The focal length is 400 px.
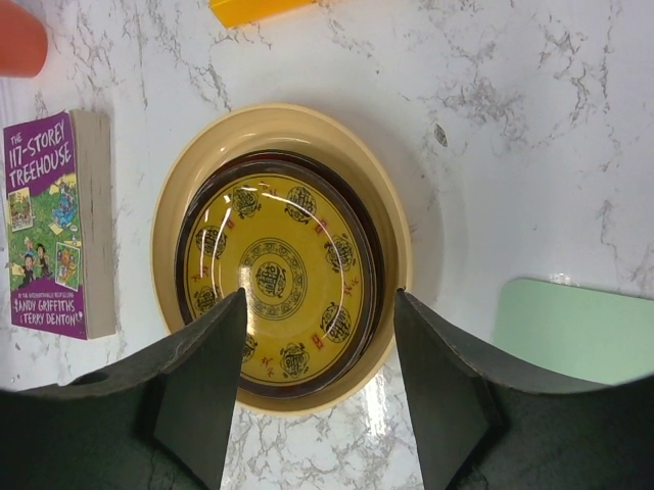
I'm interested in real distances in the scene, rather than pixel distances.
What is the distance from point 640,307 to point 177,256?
0.904ft

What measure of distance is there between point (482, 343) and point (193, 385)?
0.068 m

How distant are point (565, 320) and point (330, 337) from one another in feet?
0.422

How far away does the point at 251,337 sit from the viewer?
0.274m

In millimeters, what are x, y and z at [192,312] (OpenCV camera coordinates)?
(-95, 48, 285)

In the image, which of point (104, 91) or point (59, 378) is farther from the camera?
point (59, 378)

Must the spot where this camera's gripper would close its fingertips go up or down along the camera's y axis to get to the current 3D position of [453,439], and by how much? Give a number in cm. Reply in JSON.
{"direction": "down", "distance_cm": 1.9}

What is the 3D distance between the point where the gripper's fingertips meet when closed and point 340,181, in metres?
0.099

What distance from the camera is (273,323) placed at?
26.6cm

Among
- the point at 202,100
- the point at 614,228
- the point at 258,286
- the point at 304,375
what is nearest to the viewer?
the point at 614,228

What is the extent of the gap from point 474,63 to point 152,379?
22.4 centimetres

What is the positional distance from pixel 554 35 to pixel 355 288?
0.553 ft

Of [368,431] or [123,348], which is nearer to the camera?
[368,431]

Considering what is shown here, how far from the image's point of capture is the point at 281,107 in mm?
240

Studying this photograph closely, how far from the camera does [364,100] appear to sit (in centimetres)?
24.8

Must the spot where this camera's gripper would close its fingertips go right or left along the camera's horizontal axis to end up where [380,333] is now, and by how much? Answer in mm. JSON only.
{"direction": "right", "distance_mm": 33}

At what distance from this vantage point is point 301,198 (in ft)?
0.811

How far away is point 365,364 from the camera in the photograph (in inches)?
9.01

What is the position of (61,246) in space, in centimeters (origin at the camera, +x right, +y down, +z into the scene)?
(-23.4, 0.1, 35.1)

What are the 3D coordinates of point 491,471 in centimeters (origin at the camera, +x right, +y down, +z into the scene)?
(2.9, 3.9, 6.8)

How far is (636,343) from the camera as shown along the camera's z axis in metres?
0.191

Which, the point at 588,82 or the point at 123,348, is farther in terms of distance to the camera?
the point at 123,348

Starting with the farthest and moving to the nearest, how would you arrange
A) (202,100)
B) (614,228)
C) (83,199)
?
(83,199) > (202,100) > (614,228)

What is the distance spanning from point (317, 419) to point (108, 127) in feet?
0.998

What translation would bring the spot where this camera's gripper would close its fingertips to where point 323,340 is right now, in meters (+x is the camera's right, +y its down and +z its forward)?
(0.001, 0.038, 0.099)

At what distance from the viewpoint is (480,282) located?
0.222 meters

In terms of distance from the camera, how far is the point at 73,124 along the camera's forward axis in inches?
13.03
